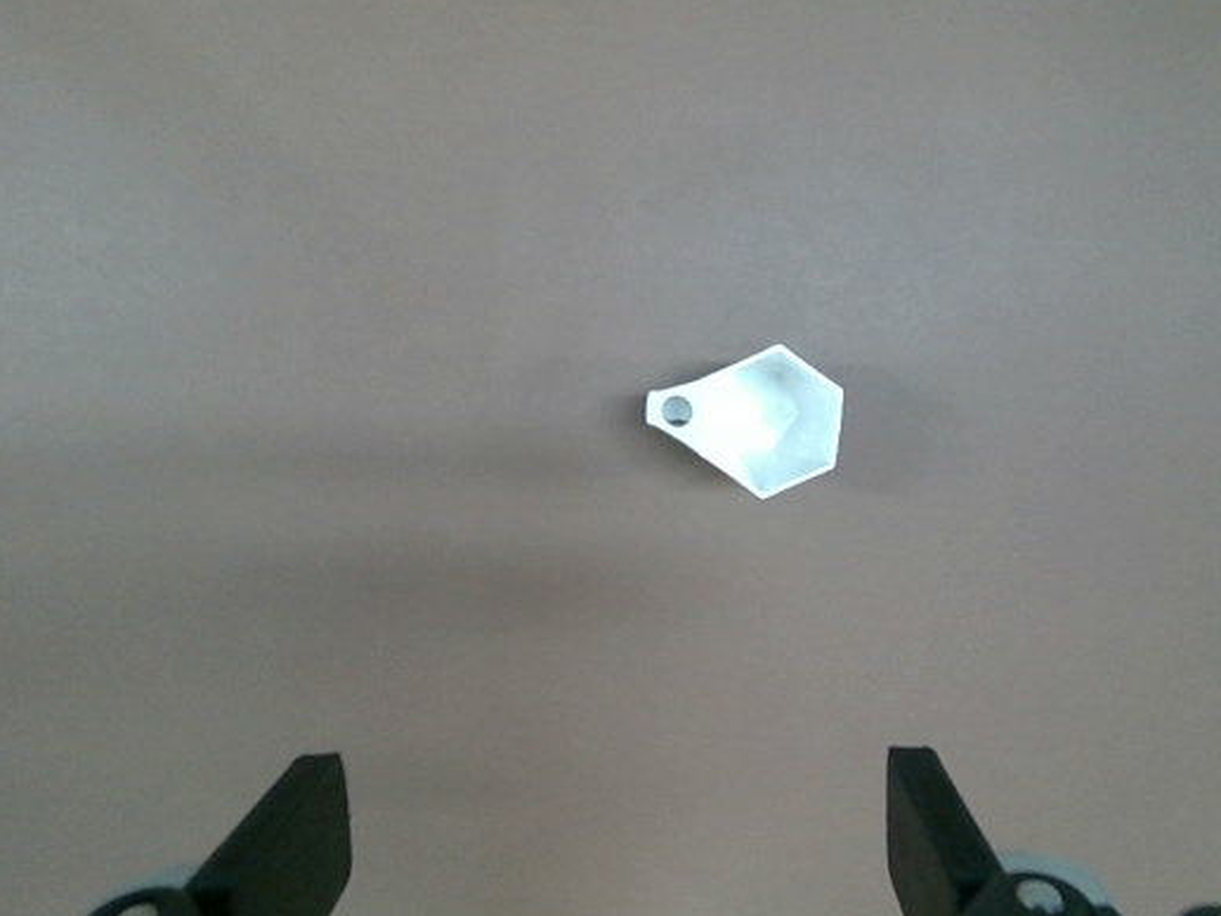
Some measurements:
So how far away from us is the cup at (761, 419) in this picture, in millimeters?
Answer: Approximately 578 mm.
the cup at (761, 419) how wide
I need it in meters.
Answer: Approximately 0.097 m.
